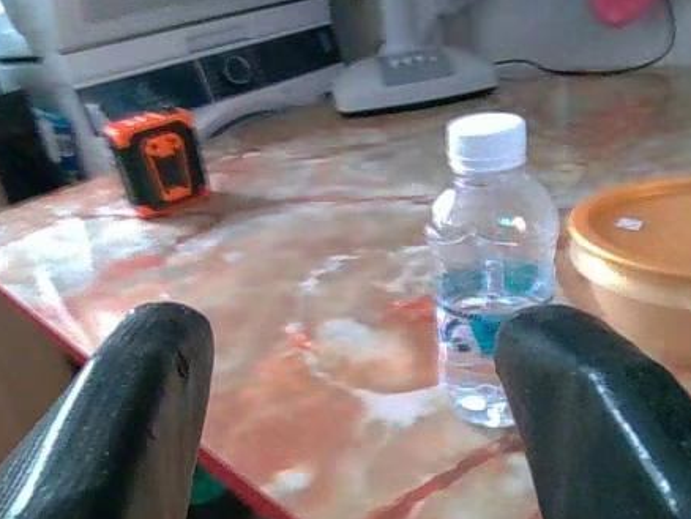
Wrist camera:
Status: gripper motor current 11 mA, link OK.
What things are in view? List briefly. Bottle, orange-lidded container, orange and black device, white appliance, white stand base, table, gripper fingers
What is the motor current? The gripper motor current is 11 mA.
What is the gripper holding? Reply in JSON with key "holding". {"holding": null}
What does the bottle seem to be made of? The bottle seems to be made of clear plastic.
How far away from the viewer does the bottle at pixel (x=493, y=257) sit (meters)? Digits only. 0.260
